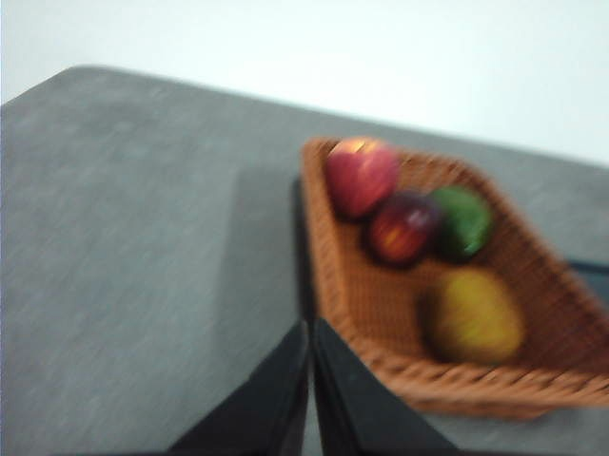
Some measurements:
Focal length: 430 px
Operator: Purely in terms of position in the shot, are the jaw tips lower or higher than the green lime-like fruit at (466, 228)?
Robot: In the shot, the jaw tips appear lower than the green lime-like fruit at (466, 228).
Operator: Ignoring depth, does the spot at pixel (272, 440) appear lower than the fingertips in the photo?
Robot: Yes.
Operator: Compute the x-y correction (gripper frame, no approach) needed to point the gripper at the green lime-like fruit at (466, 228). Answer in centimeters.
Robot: Shift 13.0 cm to the right and 5.7 cm down.
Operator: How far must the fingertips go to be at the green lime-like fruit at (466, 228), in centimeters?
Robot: I'd put it at 27.7 cm.
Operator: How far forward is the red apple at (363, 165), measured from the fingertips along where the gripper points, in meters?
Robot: Estimated 0.269 m.
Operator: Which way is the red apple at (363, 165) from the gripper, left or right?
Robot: From what I can see, right.
